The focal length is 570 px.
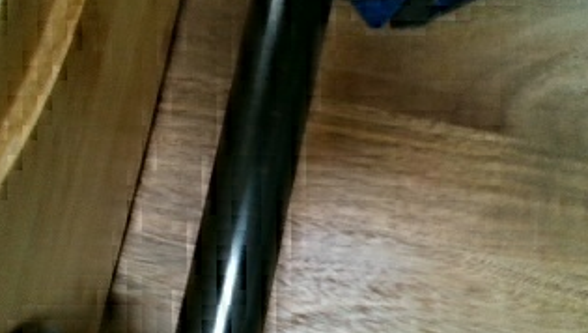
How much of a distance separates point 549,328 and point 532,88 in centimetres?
8.4

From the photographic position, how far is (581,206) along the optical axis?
0.20m

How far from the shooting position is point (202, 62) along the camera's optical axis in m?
0.22

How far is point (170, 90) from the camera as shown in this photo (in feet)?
0.72

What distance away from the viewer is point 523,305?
201 millimetres

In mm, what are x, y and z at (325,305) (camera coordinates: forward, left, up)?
(204, -11, -49)

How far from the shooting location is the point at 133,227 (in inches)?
8.32

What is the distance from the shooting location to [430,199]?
208mm

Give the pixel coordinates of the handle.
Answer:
(247,199)

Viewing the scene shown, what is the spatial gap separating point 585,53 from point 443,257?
91mm

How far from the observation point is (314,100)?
8.45 inches

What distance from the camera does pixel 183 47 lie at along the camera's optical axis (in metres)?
0.22

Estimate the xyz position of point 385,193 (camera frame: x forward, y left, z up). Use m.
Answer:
(0.209, -0.033, -0.010)

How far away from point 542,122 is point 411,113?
0.151ft

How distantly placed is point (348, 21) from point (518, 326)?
12.4cm
